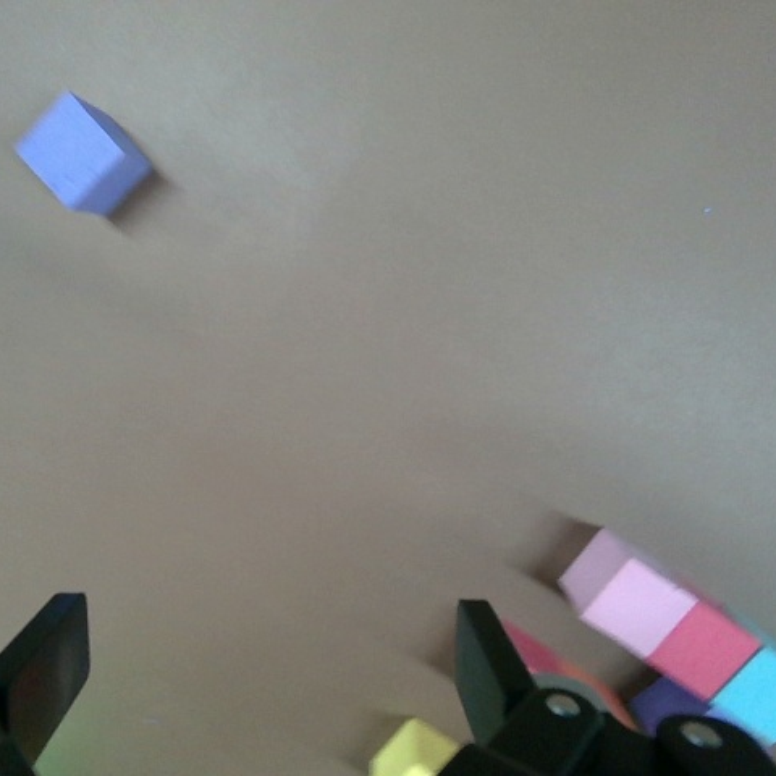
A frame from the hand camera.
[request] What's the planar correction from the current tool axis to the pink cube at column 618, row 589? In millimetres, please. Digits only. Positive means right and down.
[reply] 235, 106
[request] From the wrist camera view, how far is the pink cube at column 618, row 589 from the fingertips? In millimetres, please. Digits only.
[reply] 385
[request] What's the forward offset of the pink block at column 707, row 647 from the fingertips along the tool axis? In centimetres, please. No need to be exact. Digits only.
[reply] 28
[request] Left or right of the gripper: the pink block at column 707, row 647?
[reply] right
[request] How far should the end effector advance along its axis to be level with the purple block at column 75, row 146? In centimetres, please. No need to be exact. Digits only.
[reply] 31
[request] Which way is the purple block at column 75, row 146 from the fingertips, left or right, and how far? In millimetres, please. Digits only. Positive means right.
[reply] -163
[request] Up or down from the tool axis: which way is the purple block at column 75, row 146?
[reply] up
